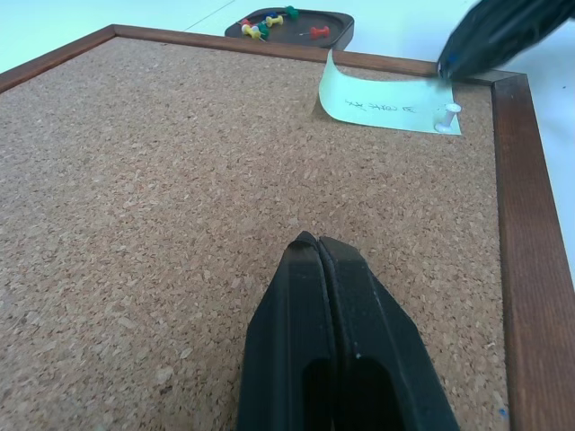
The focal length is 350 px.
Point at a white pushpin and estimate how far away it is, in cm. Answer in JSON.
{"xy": [444, 127], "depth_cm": 16.3}
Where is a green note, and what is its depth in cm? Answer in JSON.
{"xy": [406, 105], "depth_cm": 17.8}
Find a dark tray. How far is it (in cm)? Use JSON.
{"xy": [340, 22], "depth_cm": 27.9}
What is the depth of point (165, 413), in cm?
7.9
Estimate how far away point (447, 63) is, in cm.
18.3
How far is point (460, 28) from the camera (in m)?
0.181
